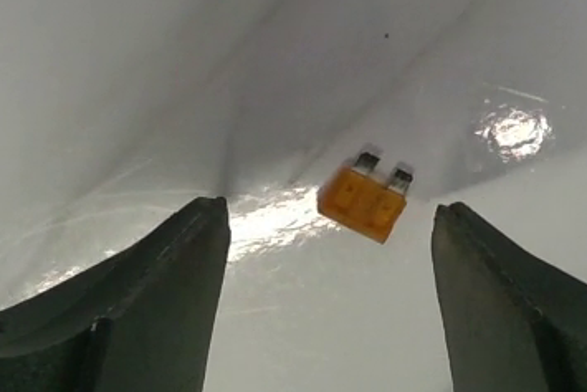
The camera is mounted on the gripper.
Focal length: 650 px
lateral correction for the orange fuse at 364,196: right
